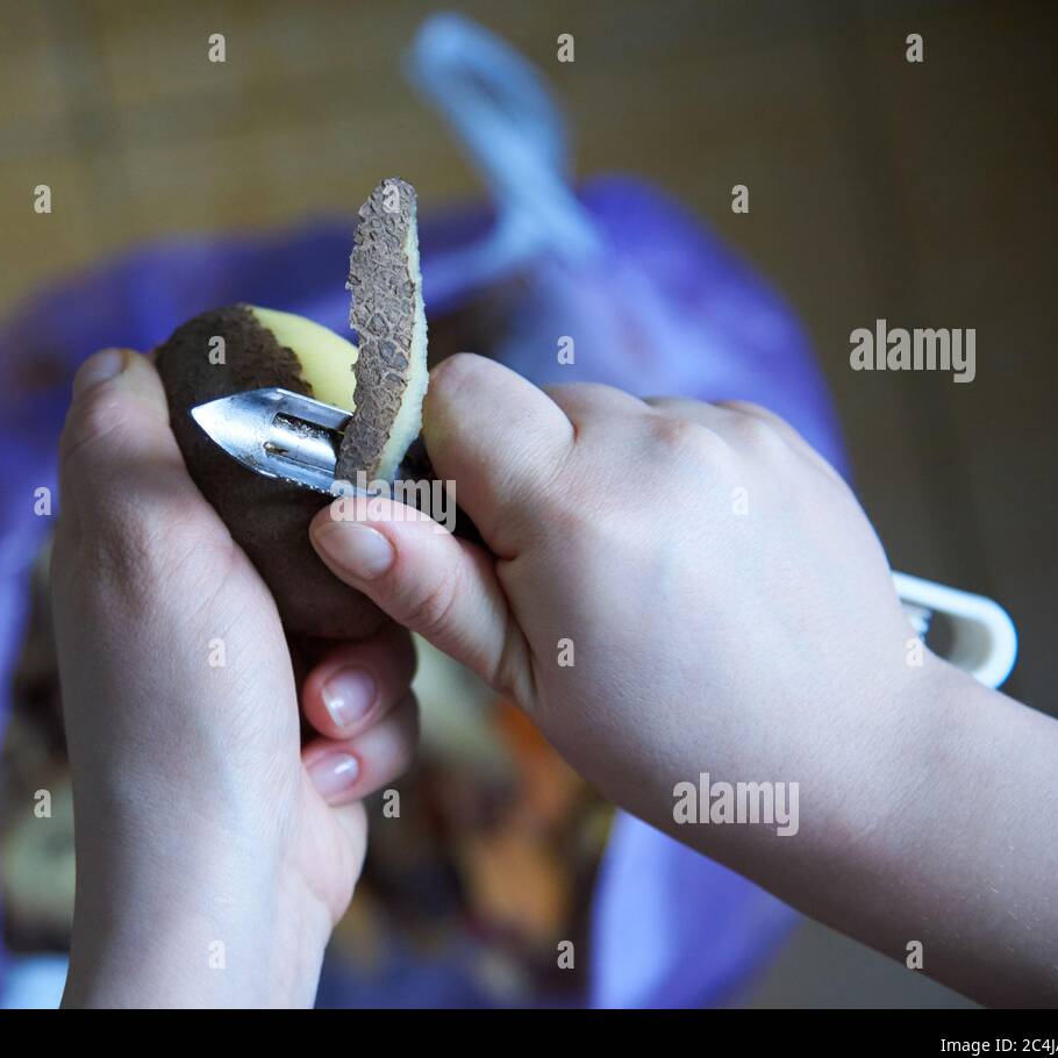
Estimate the real-world distance between the spot at (973, 802) and the vegetable peeler located at (313, 448). Answer in millimetres. Roughly is fine. Number only. 160
What distance separates the vegetable peeler located at (313, 448) from the camera (millimetres)? Roughly is fine. Number only. 355
What is the distance between the camera and the spot at (1024, 937) (millimetres)? Roughly is fine. Number only. 378
Tell me the distance from the viewpoint to the spot at (973, 802). Answer in millimetres. Roughly is fine. Number only. 374
